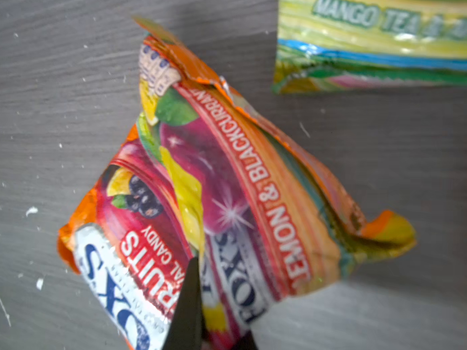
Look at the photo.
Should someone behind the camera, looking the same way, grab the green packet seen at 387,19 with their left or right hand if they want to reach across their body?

left

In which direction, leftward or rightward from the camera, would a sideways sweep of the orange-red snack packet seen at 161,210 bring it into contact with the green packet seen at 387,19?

rightward

